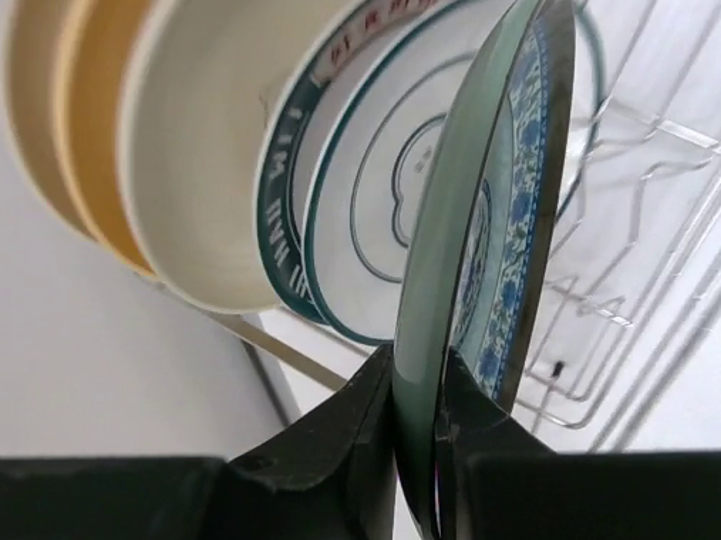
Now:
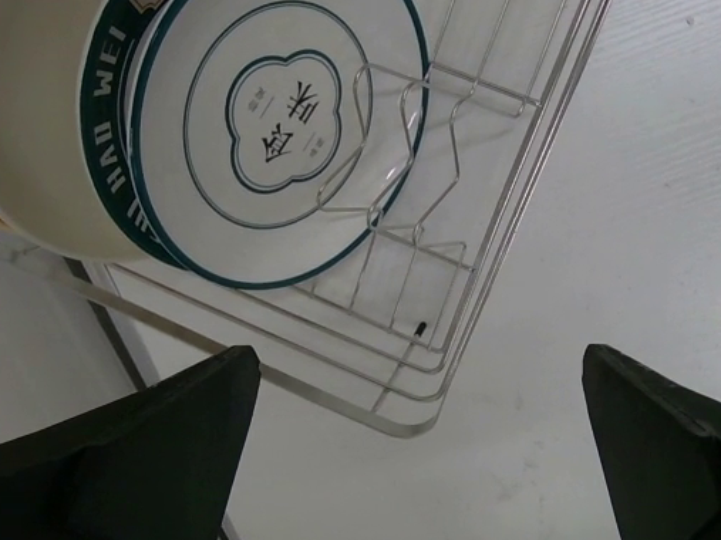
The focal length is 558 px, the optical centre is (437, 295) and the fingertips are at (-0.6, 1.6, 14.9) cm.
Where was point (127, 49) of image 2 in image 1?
[301, 125]
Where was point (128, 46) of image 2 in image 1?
[302, 122]
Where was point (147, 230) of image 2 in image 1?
[304, 294]
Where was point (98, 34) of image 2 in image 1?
[281, 120]
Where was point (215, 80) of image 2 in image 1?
[386, 149]
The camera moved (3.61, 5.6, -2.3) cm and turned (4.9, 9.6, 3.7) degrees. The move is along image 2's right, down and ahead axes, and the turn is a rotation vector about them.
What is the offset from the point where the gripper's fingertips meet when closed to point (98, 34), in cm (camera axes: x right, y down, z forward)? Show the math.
In image 1: (281, 120)
Lens distortion: small
Without the rotation = (281, 120) rotated by (-4.9, -9.6, -3.7) degrees = (169, 176)
Shift in y = 176 - 34 = 142 px
Pixels from centre = 176 - 295 = -119 px
Depth = (focal length * move down - pixels from centre * move ahead) / shift = (558 * 5.6 - (-119) * (-2.3)) / 142 = (3124.8 - 273.7) / 142 = 2851.1 / 142 = 20.1 cm
Right of the camera ≈ -12.4 cm
Down from the camera ≈ -9.5 cm
From the fingertips = (right, down, depth) - fingertips = (-12.4, -9.5, 20.1) - (-0.6, 1.6, 14.9) = (-11.8, -11.1, 5.2) cm
Would closing now pinch that exact spot? no
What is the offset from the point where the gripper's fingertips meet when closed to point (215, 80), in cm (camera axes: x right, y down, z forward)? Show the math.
In image 1: (386, 149)
Lens distortion: small
Without the rotation = (386, 149) rotated by (-4.9, -9.6, -3.7) degrees = (283, 202)
Shift in y = 202 - 80 = 122 px
Pixels from centre = 202 - 295 = -93 px
Depth = (focal length * move down - pixels from centre * move ahead) / shift = (558 * 5.6 - (-93) * (-2.3)) / 122 = (3124.8 - 213.9) / 122 = 2910.9 / 122 = 23.9 cm
Right of the camera = (x - centre x) * depth / focal length = (215 - 437) * 23.9 / 558 = -9.5 cm
Down from the camera = (y - centre y) * depth / focal length = (80 - 295) * 23.9 / 558 = -9.2 cm
From the fingertips = (right, down, depth) - fingertips = (-9.5, -9.2, 23.9) - (-0.6, 1.6, 14.9) = (-8.9, -10.8, 9.0) cm
Would closing now pinch that exact spot? no
